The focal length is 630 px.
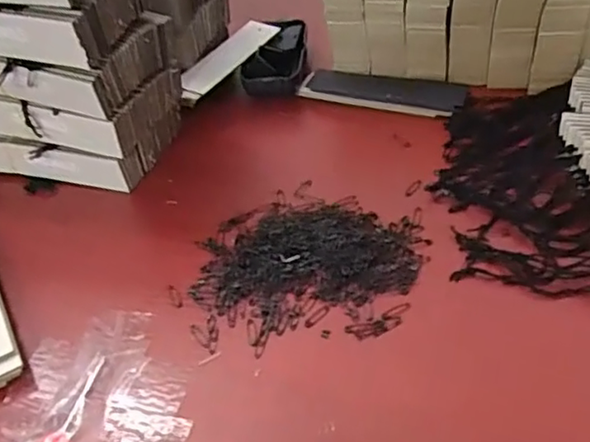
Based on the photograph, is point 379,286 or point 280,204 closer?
point 379,286

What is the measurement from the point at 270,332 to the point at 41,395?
13.1 centimetres

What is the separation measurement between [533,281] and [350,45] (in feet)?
0.877

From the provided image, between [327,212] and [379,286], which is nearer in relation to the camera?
[379,286]

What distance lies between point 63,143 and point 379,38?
0.265m

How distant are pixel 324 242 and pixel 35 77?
21.3 centimetres

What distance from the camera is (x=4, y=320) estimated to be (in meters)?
0.366

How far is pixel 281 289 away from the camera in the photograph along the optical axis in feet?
1.251

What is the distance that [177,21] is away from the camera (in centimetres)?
49.7

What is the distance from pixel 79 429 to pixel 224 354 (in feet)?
0.272

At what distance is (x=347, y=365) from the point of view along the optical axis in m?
0.338

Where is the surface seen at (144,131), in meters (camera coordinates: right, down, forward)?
(-0.111, -0.066, 0.468)

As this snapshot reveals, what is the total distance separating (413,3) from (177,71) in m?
0.194

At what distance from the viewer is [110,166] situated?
1.469ft

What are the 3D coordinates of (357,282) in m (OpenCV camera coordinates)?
(0.038, 0.037, 0.379)

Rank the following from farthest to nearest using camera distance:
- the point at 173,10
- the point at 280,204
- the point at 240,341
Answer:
the point at 173,10
the point at 280,204
the point at 240,341

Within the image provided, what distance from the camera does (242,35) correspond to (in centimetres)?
56.7

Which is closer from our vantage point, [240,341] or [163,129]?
[240,341]

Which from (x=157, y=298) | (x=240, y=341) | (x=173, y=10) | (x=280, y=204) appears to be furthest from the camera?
(x=173, y=10)

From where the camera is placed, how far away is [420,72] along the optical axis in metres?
0.531

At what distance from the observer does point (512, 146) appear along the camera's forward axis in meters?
0.454

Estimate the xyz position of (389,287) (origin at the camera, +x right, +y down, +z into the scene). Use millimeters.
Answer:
(56, 39, 375)

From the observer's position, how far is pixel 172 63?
1.547 feet
